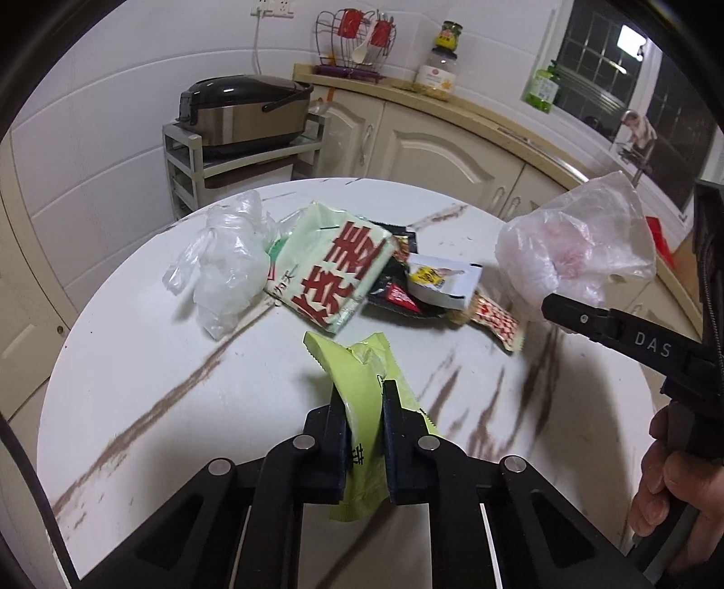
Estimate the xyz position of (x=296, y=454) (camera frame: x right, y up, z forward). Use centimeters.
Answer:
(-1.8, -3.7, 7.6)

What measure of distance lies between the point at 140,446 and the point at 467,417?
21.7 centimetres

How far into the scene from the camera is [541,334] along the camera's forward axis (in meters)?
0.270

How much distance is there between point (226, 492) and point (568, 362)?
315 mm

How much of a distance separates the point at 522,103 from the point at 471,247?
1064 millimetres

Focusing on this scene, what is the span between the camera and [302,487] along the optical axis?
0.070 m

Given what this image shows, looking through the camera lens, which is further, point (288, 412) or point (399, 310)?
point (399, 310)

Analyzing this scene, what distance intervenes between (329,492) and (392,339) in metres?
0.162

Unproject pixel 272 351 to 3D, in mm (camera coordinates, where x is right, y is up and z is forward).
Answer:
(-60, -21, 197)

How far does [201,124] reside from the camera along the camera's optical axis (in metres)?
0.531

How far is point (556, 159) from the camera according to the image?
0.793 metres

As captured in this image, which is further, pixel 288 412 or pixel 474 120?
pixel 474 120

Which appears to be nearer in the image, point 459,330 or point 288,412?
point 288,412

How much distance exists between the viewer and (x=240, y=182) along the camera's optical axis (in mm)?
734

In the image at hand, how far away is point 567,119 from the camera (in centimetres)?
74.6

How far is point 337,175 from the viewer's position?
0.953 meters

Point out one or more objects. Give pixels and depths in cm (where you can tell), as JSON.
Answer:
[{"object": "red-and-white checked wrapper", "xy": [496, 324], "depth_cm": 24.3}, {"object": "lime-green wrapper", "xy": [358, 376], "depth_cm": 11.3}, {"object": "yellow label", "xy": [437, 280]}, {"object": "dark snack wrapper", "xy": [398, 294], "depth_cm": 22.8}, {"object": "crumpled clear plastic bag", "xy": [226, 267]}]

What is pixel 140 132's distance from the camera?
0.549 meters
